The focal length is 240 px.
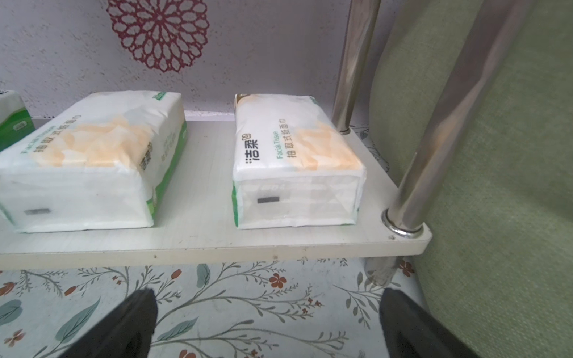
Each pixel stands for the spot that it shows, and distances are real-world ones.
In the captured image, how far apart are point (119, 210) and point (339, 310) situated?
0.19 meters

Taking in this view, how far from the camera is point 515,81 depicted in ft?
0.48

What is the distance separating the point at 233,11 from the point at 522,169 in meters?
0.45

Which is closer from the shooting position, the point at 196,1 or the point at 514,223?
the point at 514,223

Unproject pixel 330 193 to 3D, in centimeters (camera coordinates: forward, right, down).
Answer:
(17.0, 2.9, 0.9)

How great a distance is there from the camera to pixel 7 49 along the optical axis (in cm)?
38.3

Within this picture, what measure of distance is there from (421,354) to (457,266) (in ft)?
0.43

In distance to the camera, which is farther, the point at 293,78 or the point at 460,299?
the point at 293,78

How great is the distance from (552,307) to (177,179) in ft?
0.86

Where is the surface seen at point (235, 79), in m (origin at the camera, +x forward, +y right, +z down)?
(0.480, -0.106, -0.191)

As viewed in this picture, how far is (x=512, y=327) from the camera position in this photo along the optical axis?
157 millimetres

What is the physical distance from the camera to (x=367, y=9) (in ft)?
0.81

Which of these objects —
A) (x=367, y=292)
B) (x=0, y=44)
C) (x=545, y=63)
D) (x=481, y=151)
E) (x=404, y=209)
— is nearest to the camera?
(x=545, y=63)

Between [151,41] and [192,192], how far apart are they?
14.35 inches

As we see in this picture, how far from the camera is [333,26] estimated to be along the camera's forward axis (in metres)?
0.46

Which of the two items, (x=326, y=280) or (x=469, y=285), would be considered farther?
(x=326, y=280)

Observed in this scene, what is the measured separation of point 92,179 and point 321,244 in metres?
0.16

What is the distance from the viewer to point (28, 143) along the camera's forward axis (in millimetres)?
137

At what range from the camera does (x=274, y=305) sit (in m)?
0.21

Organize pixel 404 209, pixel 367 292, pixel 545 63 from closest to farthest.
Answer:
pixel 545 63 → pixel 404 209 → pixel 367 292

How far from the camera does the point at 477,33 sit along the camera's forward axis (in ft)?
0.43

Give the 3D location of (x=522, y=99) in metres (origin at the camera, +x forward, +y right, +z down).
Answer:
(0.143, 0.129, -0.041)

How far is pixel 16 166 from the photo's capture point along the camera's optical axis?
12.8 centimetres
